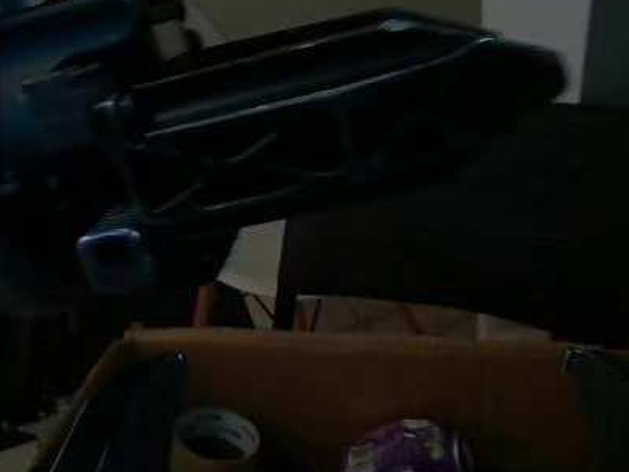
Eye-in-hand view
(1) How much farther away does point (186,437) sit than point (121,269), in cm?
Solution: 33.5
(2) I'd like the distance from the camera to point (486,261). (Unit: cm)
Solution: 46.4
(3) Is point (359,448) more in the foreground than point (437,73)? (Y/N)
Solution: N
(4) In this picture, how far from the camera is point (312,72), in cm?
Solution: 10.5
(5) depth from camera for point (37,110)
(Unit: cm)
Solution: 11.5
